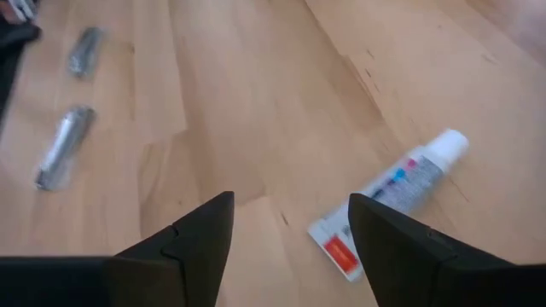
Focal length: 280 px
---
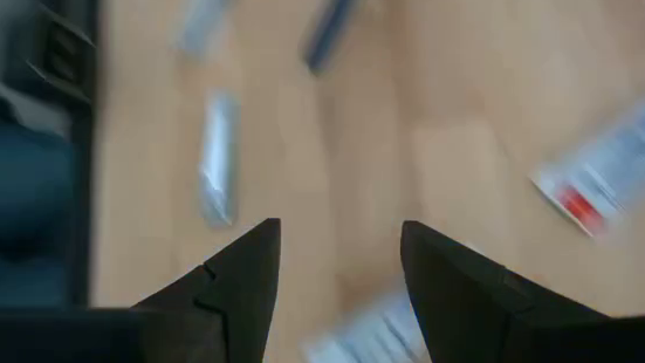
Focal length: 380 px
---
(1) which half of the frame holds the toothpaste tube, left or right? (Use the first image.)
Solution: right
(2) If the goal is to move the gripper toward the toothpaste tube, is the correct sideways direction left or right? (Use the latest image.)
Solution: right
